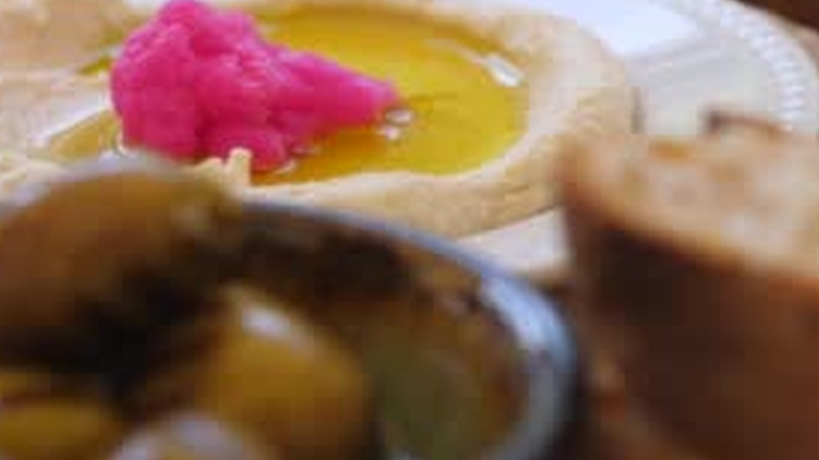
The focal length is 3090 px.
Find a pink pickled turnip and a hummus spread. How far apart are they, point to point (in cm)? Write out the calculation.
Pink pickled turnip: at (231, 91), depth ≈ 42.4 cm
Hummus spread: at (405, 168), depth ≈ 42.9 cm
Offset across the image ≈ 2.6 cm
Depth offset = 42.9 − 42.4 = 0.5 cm
Total distance = √(offset across the image² + depth offset²) = √(2.6² + 0.5²) = 2.6 cm
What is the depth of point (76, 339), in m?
0.321
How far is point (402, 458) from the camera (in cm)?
32.6
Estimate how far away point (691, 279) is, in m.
0.316
